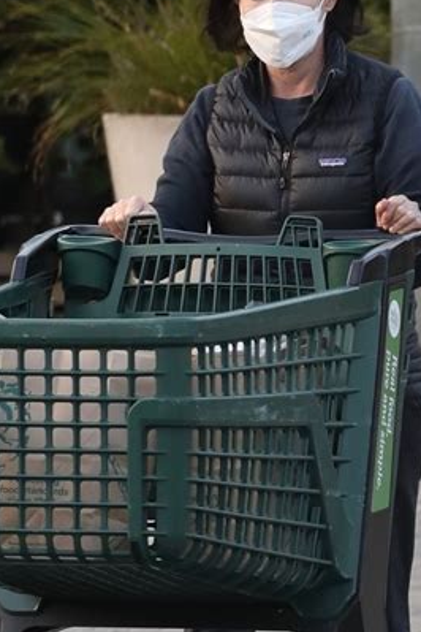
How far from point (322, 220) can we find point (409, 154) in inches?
8.1

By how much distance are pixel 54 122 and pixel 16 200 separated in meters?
5.49

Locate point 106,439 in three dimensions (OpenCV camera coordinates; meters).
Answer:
(-0.17, 0.20, 9.66)

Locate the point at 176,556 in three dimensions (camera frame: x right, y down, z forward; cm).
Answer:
(-6, 39, 957)

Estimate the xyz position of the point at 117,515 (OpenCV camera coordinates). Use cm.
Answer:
(-15, 33, 966)

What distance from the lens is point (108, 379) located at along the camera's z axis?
978 centimetres

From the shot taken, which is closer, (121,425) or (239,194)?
(121,425)

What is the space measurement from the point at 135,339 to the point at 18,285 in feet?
3.66

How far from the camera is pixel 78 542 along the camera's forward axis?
970 centimetres

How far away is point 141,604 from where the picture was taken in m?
10.3

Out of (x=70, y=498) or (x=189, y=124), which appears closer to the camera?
(x=70, y=498)

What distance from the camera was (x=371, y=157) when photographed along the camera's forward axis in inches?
443

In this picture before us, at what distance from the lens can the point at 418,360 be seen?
450 inches

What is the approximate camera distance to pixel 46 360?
9.73 metres

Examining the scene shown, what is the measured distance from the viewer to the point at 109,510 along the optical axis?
9.67m

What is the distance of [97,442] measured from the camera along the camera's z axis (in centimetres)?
974

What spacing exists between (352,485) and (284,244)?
0.67m

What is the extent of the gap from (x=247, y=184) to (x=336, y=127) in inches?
9.4

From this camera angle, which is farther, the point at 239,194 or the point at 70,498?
the point at 239,194

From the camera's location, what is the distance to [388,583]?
37.0 feet

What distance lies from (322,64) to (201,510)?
2.00 metres
